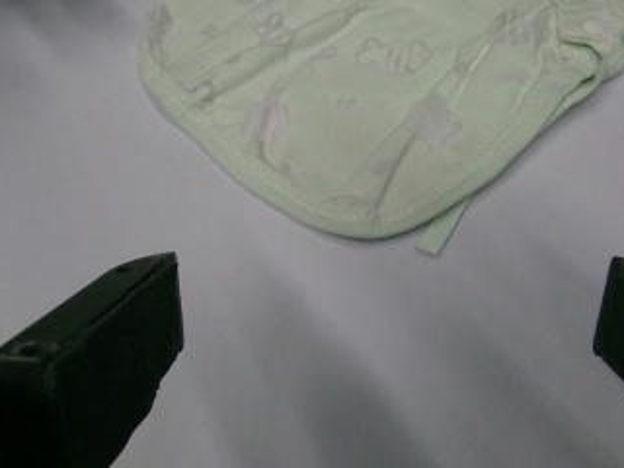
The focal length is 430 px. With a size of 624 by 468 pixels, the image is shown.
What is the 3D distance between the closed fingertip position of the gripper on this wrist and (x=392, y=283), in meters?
0.03

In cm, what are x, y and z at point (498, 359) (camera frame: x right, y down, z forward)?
(5.3, 3.6, 11.8)

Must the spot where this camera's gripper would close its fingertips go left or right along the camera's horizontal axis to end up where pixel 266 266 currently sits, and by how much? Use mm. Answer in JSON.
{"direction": "left", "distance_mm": 33}

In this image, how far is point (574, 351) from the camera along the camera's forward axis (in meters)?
0.11

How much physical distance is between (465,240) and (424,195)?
21mm

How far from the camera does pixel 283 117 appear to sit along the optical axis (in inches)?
7.05

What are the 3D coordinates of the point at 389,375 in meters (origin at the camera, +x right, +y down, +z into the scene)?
(0.023, 0.041, 0.122)

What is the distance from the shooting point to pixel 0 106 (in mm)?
224

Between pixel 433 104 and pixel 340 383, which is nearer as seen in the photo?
pixel 340 383

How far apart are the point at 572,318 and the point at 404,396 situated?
0.179ft

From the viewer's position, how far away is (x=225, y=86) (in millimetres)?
193

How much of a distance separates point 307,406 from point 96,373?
0.238 ft

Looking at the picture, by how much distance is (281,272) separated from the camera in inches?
5.74

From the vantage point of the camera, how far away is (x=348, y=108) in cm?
17.5

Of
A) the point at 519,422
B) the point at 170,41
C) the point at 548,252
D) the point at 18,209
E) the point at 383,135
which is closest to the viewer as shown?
the point at 519,422

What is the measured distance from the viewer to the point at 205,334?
0.459 ft

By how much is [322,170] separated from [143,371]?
0.10 metres

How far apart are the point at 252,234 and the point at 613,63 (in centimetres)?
15.4

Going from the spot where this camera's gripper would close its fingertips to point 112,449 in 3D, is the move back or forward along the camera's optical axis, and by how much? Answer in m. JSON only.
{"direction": "back", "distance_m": 0.044}

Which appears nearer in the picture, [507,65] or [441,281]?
[441,281]

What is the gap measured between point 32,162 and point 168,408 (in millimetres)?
136

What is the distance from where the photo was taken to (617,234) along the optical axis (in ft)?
0.42

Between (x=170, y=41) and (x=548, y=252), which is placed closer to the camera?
(x=548, y=252)

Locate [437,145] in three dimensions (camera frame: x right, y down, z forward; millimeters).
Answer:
(47, -33, 155)

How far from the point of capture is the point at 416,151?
15.6 cm

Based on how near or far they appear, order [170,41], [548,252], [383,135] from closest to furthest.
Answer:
[548,252] → [383,135] → [170,41]

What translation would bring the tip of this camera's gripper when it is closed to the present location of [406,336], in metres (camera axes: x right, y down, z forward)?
(0.011, 0.024, 0.015)
